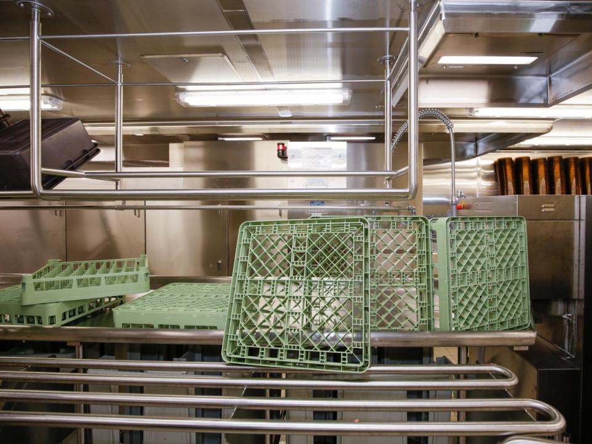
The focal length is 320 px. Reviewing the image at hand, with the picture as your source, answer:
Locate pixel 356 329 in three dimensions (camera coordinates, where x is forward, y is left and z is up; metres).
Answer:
(0.80, -0.15, -0.27)

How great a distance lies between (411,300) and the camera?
0.99 metres

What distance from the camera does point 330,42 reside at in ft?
4.66

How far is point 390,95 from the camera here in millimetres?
1092

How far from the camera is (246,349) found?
2.56 feet

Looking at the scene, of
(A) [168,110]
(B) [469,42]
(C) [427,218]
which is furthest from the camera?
(A) [168,110]

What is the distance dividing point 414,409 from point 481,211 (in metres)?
1.78

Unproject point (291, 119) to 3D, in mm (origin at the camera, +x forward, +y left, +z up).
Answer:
(2881, 41, 911)

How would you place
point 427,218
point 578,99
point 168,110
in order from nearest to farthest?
point 427,218, point 578,99, point 168,110

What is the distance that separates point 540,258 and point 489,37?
120 cm

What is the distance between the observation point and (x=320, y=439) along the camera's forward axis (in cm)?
98

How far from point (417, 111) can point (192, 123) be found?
8.34ft

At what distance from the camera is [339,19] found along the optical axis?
1263 mm

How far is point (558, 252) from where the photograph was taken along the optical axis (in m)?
1.75

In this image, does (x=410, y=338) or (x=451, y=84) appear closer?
(x=410, y=338)

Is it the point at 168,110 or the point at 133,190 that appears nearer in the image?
the point at 133,190

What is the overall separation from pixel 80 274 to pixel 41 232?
2.89 metres

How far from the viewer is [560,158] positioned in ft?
10.1

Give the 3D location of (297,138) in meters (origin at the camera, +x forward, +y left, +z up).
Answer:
(3.57, -0.02, 0.93)

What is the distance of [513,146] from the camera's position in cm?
341

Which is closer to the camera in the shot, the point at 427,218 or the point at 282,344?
the point at 282,344

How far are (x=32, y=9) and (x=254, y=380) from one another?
3.55 feet

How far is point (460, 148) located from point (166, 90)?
122 inches
